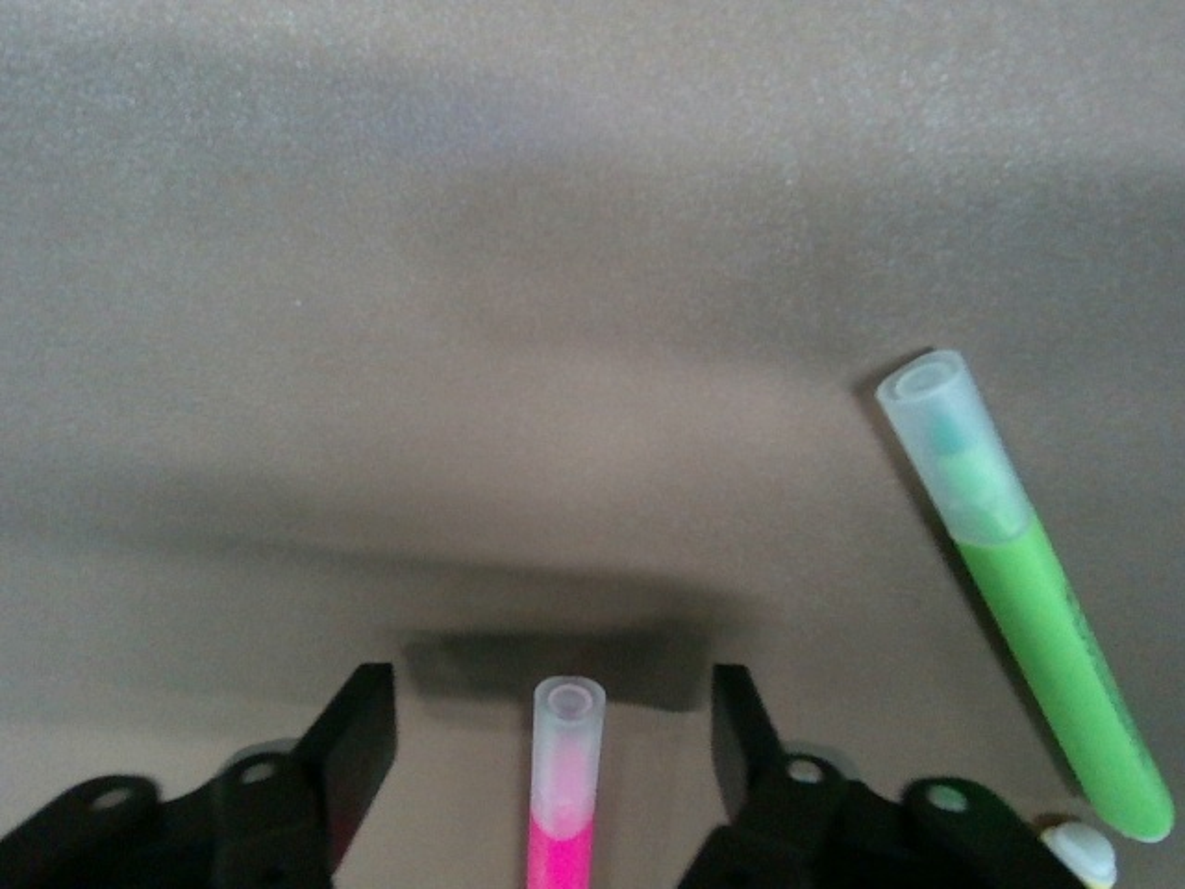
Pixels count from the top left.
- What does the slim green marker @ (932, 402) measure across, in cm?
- 1.5 cm
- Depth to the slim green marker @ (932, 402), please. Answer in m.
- 0.125 m
